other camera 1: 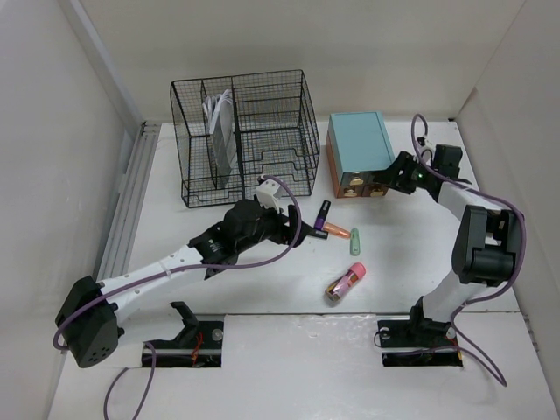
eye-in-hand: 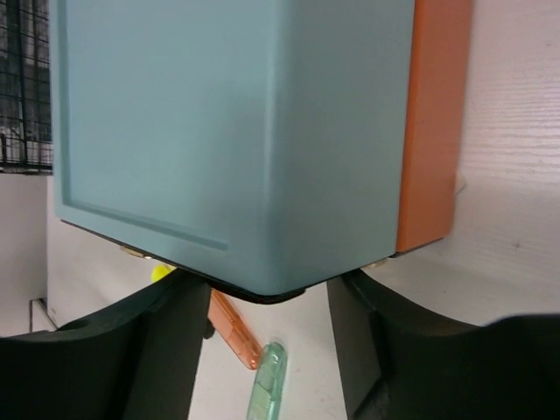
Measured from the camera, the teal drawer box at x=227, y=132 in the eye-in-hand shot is 8.8 centimeters away.
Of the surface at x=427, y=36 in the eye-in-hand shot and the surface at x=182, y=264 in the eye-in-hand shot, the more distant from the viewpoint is the surface at x=427, y=36 in the eye-in-hand shot.
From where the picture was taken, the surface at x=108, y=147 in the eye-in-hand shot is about 14.1 centimeters away.
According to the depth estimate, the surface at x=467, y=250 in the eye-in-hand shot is 18.5 centimeters from the camera.
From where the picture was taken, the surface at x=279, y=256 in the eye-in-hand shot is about 8.1 centimeters away.
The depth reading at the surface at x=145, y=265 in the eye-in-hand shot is 43.5 centimeters.
